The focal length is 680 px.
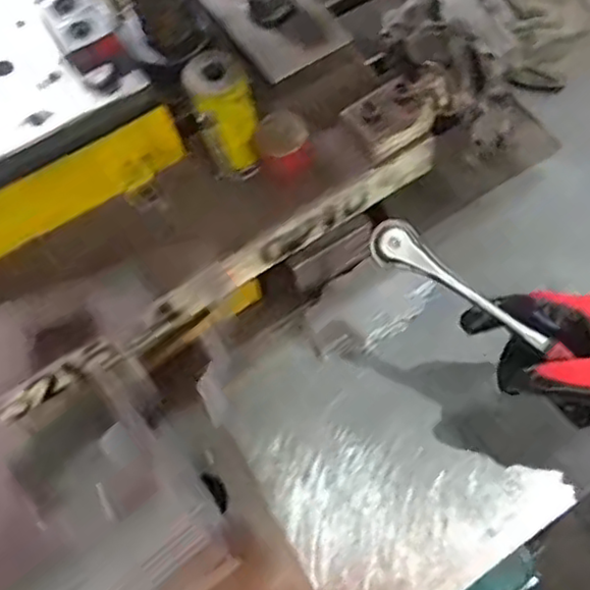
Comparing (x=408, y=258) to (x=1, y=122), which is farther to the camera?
(x=1, y=122)

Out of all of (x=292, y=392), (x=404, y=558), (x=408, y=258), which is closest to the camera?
(x=408, y=258)

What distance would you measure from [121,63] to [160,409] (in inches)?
10.39

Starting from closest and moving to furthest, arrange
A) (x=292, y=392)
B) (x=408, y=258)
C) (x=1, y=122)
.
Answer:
(x=408, y=258) → (x=1, y=122) → (x=292, y=392)

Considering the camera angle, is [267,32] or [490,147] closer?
[267,32]

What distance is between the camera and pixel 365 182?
540 mm

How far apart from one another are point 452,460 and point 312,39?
36.8 centimetres

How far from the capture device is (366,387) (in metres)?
0.597

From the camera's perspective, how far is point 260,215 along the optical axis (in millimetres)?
554

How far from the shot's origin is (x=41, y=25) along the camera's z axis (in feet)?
1.630

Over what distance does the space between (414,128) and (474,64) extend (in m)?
0.240

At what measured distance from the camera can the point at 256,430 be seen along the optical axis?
588mm

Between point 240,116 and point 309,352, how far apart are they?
0.717ft

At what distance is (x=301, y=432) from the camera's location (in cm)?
58.9

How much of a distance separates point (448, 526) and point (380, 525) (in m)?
0.053

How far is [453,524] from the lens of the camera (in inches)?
21.60

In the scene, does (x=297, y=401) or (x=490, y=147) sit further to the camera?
(x=490, y=147)

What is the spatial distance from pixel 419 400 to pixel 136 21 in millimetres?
385

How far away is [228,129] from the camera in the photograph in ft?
1.588

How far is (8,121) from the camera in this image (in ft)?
1.574

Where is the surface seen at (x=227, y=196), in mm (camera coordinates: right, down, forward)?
(-53, -79, 549)

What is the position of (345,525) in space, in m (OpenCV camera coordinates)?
(0.041, 0.178, 0.557)

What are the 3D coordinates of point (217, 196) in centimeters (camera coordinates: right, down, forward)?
(-6.1, -7.9, 54.8)
